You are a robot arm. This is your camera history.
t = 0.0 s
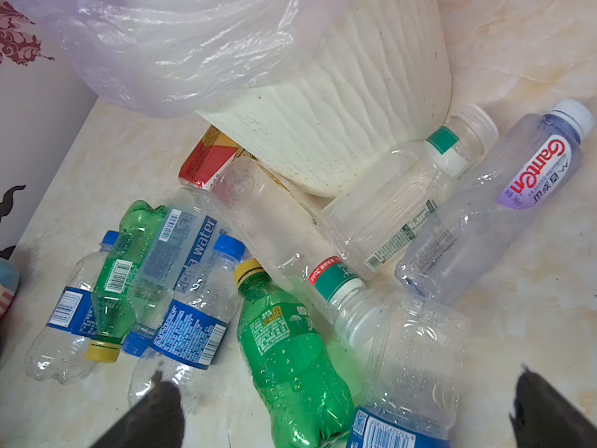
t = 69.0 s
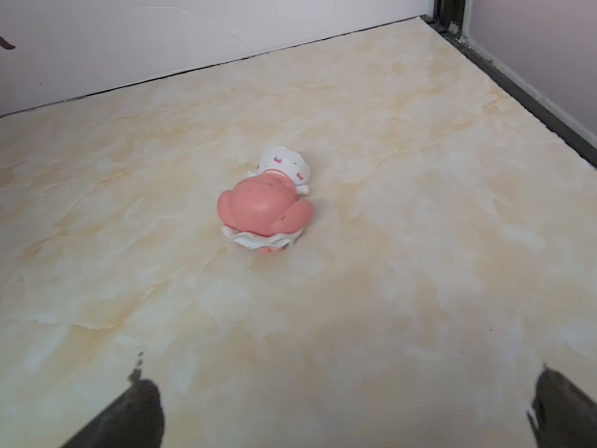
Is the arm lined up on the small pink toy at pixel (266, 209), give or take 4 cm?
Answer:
Nope
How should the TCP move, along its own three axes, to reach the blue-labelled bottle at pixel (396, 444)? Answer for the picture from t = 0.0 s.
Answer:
You'd move 2.6 cm to the right, 14.4 cm down and 7.6 cm forward.
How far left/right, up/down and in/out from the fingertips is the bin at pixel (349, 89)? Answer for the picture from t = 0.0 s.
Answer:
You'd move 0.3 cm to the left, 2.2 cm up and 20.4 cm forward.
